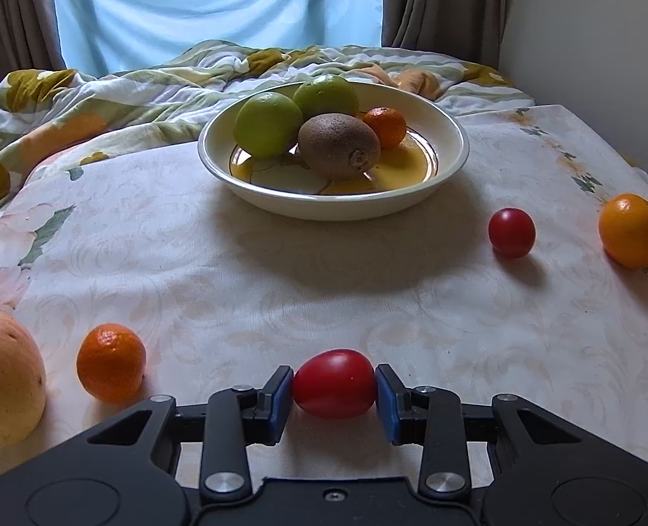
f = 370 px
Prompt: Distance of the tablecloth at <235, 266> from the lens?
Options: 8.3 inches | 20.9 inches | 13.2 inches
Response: 8.3 inches

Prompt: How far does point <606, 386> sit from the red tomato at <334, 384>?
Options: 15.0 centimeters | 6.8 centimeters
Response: 15.0 centimeters

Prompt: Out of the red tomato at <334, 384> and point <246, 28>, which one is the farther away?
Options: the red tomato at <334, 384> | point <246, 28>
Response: point <246, 28>

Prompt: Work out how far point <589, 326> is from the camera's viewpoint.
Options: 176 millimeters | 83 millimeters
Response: 176 millimeters

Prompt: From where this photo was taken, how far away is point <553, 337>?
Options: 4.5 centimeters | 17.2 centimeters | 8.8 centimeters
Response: 17.2 centimeters

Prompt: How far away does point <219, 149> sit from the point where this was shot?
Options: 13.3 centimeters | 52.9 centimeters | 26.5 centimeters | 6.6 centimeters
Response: 26.5 centimeters

